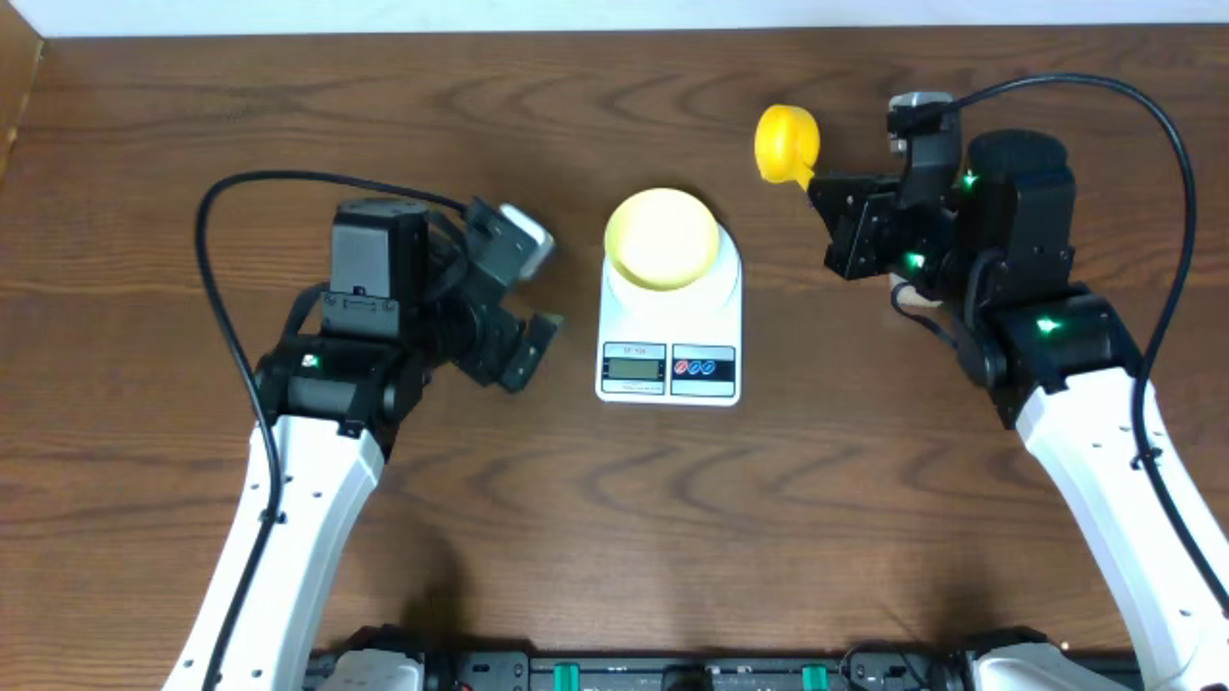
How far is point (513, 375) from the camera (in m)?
0.686
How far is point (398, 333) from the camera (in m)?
0.550
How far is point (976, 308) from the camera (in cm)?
55.2
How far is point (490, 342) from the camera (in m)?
0.661
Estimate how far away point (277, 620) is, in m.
0.431
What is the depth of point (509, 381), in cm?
68.9
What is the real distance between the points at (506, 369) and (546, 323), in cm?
5.3
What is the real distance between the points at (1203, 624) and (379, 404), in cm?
43.5
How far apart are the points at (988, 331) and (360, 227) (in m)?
0.385
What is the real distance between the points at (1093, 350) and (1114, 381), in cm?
2.2
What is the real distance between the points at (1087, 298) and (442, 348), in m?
0.416
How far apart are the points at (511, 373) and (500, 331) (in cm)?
4.6
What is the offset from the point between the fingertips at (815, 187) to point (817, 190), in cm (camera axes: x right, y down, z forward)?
0.0, 0.5, -0.8
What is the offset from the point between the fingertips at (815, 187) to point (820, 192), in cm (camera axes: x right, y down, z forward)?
0.2, 0.7, -1.3
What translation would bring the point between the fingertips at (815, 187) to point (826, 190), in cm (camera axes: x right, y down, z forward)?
0.5, 0.7, -2.1
